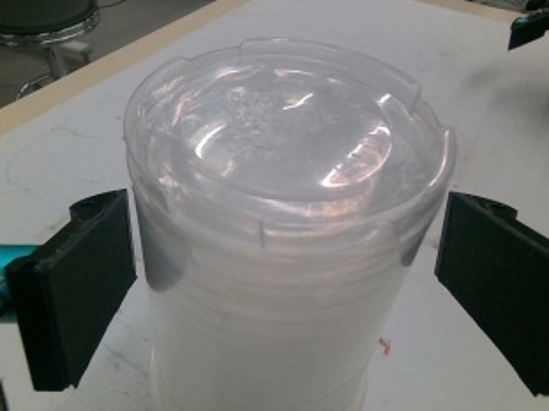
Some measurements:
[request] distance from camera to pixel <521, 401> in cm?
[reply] 21.5
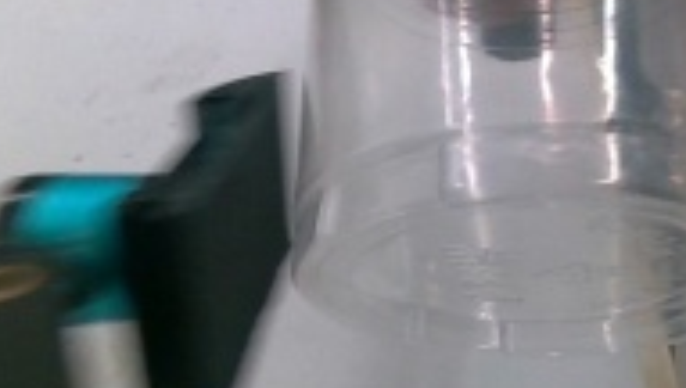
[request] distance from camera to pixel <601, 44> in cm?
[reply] 7.6
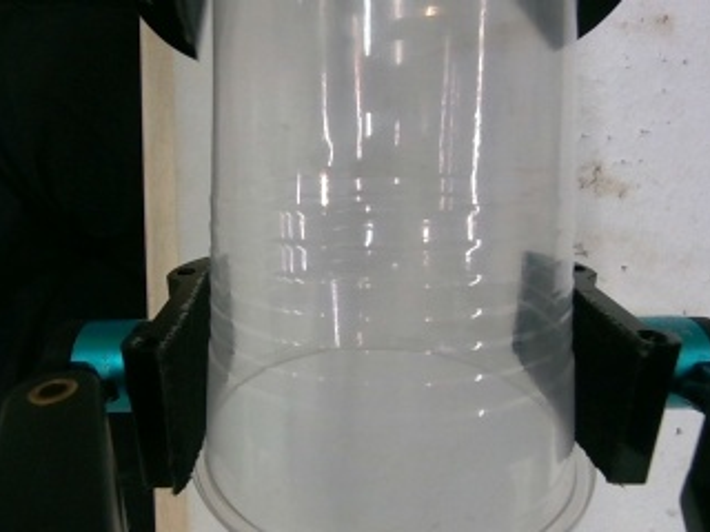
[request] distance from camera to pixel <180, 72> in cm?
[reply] 19.6
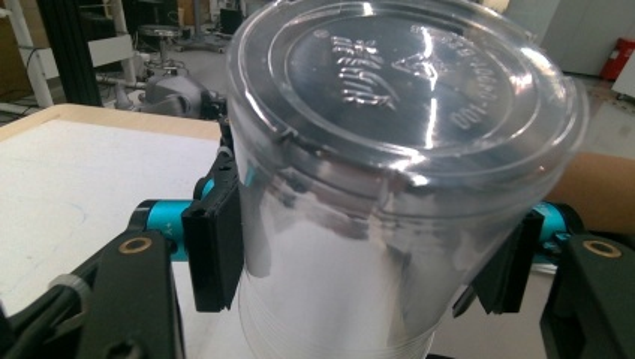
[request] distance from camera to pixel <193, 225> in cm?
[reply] 7.7
